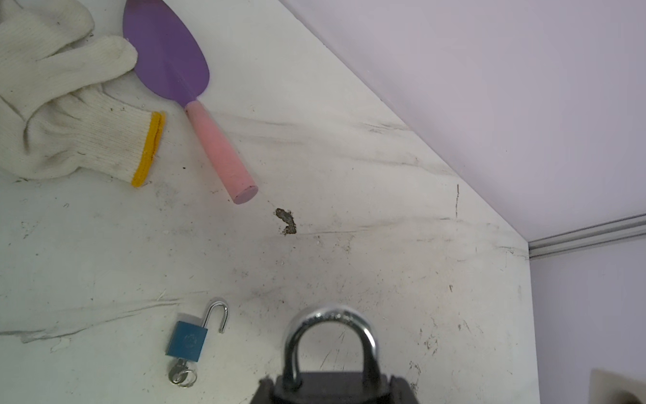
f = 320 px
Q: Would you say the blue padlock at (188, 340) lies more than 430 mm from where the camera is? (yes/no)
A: no
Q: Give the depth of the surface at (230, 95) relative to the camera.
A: 364 mm
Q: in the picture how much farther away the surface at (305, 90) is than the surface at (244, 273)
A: 125 mm
